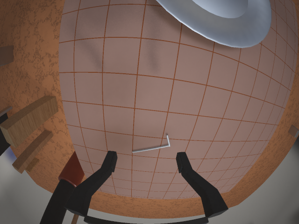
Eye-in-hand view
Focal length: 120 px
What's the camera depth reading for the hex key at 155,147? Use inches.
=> 9.2 in.
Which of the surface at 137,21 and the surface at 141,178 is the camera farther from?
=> The surface at 141,178.
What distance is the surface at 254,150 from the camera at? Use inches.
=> 9.9 in.
